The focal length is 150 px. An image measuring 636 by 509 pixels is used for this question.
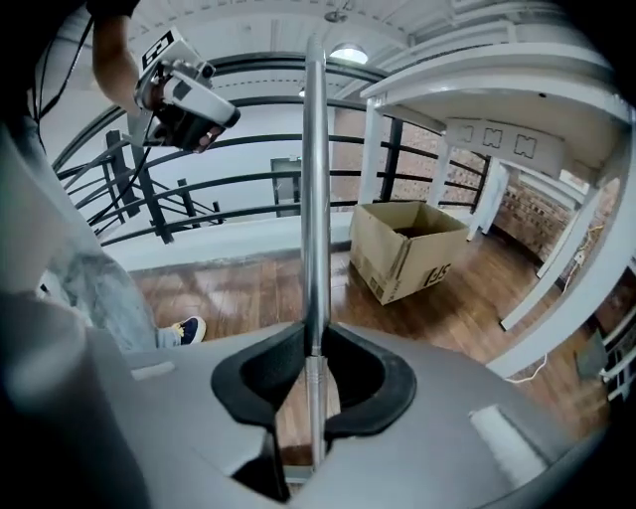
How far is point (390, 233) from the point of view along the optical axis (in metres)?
0.408

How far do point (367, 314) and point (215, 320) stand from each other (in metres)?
0.591

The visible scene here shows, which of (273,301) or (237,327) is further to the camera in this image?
(273,301)

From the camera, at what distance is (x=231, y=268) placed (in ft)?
2.444

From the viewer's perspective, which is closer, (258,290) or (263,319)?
(263,319)

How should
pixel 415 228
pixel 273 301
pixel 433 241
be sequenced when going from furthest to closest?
pixel 415 228, pixel 273 301, pixel 433 241

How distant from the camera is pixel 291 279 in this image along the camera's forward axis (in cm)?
68.1

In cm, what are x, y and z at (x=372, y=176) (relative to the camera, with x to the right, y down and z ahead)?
(24.1, -31.7, 58.7)

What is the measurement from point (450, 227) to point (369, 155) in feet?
1.512

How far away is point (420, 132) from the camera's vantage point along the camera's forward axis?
1.717m

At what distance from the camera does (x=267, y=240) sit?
81.1cm

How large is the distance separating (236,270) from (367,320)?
2.179ft

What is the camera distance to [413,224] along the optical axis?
73.9 centimetres

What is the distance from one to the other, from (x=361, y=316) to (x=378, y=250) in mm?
244

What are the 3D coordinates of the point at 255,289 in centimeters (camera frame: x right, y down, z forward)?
(-27.1, 17.8, 64.1)

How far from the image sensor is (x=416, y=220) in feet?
2.338

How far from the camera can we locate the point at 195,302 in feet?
1.841

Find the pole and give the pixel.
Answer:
[316, 198]
